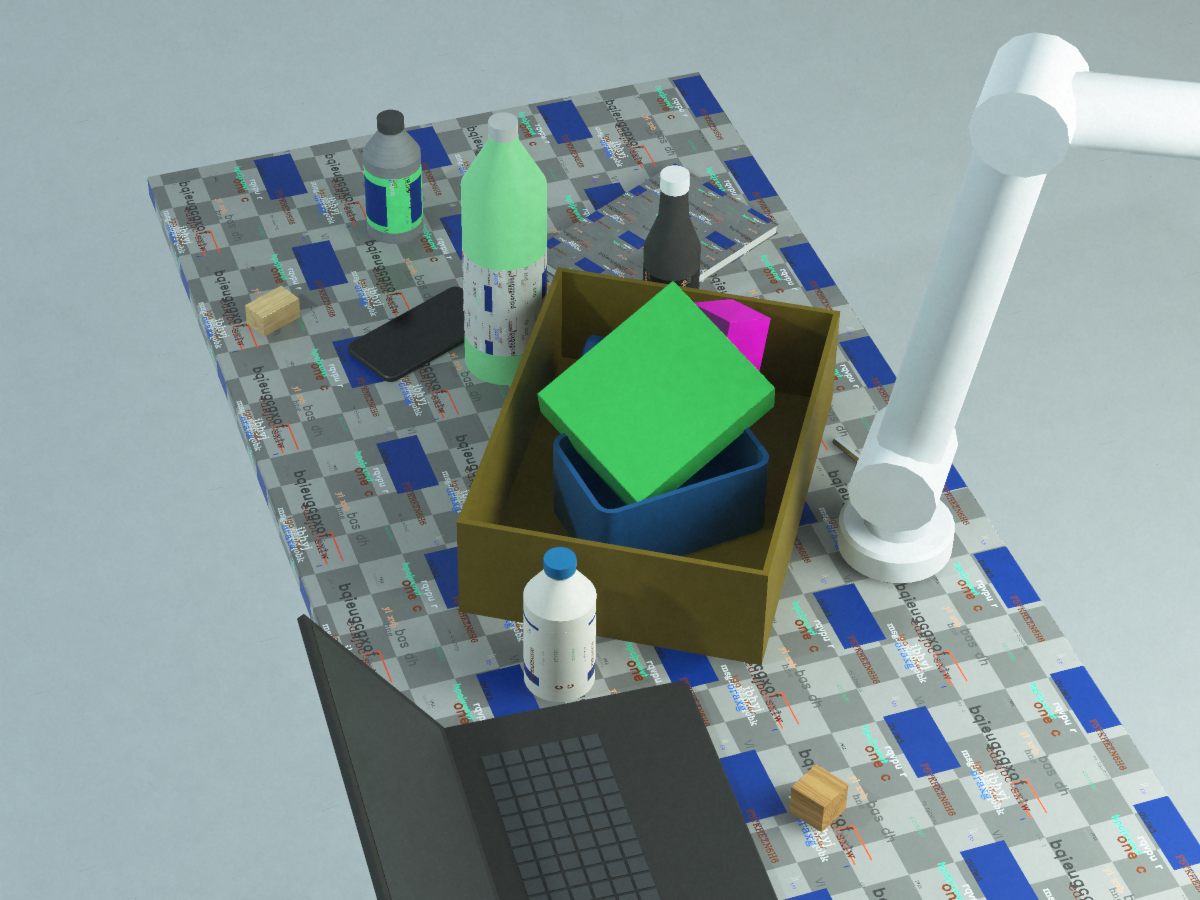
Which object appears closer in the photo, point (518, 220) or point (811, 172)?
point (518, 220)

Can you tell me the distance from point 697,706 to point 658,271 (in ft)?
1.719

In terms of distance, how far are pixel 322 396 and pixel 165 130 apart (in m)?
1.753

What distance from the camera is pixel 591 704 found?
2.679 m

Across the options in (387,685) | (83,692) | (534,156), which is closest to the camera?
(387,685)

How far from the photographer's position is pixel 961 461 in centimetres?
408.5

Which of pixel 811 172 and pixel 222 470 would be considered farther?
pixel 811 172

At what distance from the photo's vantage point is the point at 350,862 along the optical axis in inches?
138.77

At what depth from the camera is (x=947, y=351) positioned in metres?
2.636

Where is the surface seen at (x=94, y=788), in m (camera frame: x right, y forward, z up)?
(-0.638, 3.609, -0.428)

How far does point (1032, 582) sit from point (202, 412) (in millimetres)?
1215

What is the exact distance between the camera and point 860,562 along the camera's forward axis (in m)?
2.817

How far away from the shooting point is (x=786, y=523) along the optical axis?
2747mm

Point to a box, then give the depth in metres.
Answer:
(657,398), 2.810 metres

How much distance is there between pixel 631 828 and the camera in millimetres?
2566

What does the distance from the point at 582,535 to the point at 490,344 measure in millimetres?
281

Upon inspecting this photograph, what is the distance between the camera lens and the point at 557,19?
4912 millimetres

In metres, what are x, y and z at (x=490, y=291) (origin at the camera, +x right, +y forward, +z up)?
(-0.113, 2.953, 0.164)
